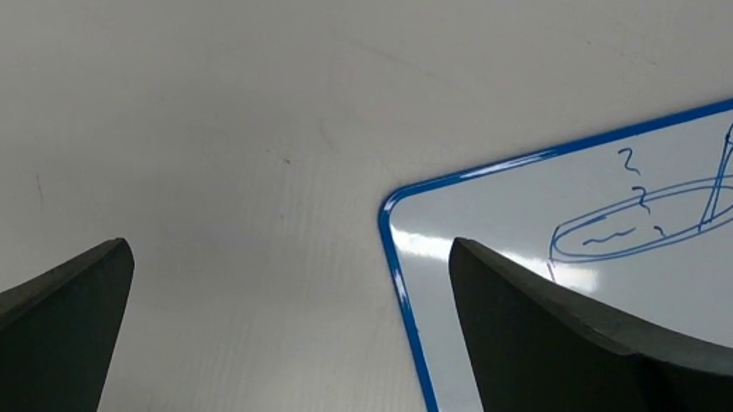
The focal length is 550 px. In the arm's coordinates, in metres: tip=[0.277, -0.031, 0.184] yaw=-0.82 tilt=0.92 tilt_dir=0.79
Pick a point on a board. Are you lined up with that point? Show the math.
Board: pixel (622, 215)
Where the gripper would land, going straight down: (311, 228)
Offset right in the picture: about 0.179 m
Offset up in the picture: about 0.006 m
Picture right, in the arm's axes = (cos(yaw), sin(yaw)) = (cos(-0.82), sin(-0.82)) = (0.682, -0.731)
Picture up, in the arm's axes = (-sin(yaw), cos(yaw)) = (0.731, 0.682)
Move = offset right * picture right + offset up * picture up = 0.179 * (0.682, -0.731) + 0.006 * (0.731, 0.682) = (0.126, -0.127) m
Target = tip + move = (0.277, -0.031) + (0.126, -0.127) = (0.403, -0.158) m
Distance to move = sqrt(0.126^2 + (-0.127)^2) = 0.179 m
Lined up (within 0.02 m)? 0.179 >= 0.02, so no
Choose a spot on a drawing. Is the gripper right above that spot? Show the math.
Drawing: pixel (670, 215)
Where the gripper would land, going straight down: (311, 228)
Offset right in the picture: about 0.206 m
Offset up in the picture: about 0.006 m
Picture right, in the arm's axes = (cos(yaw), sin(yaw)) = (cos(-0.82), sin(-0.82)) = (0.682, -0.731)
Picture up, in the arm's axes = (-sin(yaw), cos(yaw)) = (0.731, 0.682)
Move = offset right * picture right + offset up * picture up = 0.206 * (0.682, -0.731) + 0.006 * (0.731, 0.682) = (0.145, -0.146) m
Target = tip + move = (0.277, -0.031) + (0.145, -0.146) = (0.422, -0.177) m
Distance to move = sqrt(0.145^2 + (-0.146)^2) = 0.206 m
Lined up (within 0.02 m)? 0.206 >= 0.02, so no
